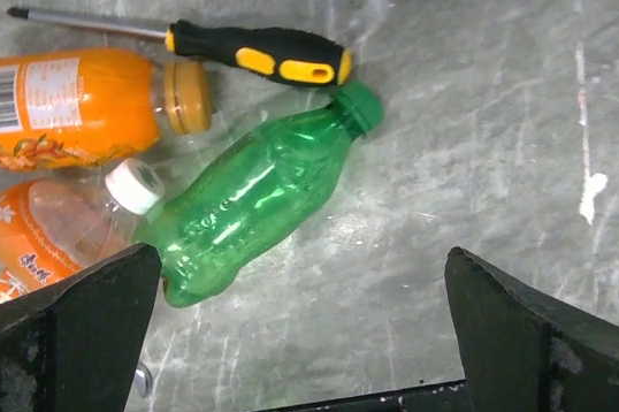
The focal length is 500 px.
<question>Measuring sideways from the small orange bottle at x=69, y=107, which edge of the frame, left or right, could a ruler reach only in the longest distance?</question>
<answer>right</answer>
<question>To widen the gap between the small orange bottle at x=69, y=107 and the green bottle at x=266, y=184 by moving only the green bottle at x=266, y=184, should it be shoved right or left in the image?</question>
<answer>right</answer>
